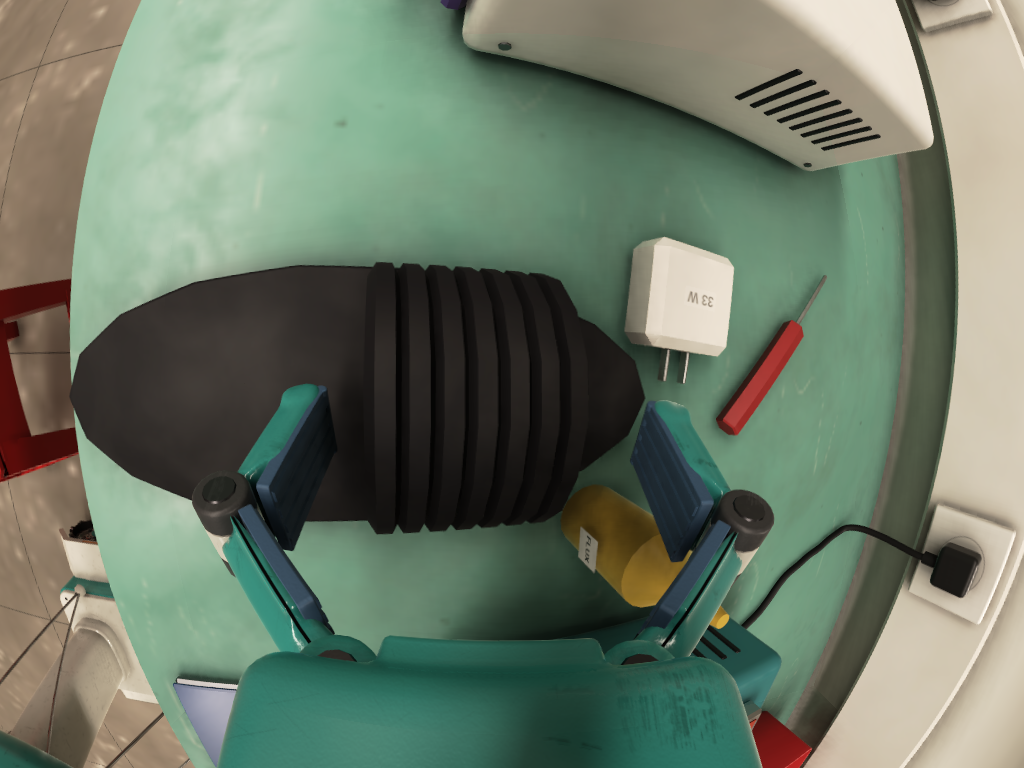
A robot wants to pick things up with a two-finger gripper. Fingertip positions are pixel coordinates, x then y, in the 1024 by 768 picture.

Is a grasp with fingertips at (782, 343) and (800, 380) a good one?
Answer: No

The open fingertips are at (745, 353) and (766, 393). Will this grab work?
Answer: Yes

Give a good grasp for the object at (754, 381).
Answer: [[734, 350], [761, 414]]

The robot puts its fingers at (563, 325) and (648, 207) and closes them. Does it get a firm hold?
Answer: No

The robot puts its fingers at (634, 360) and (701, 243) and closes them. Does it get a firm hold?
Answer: Yes

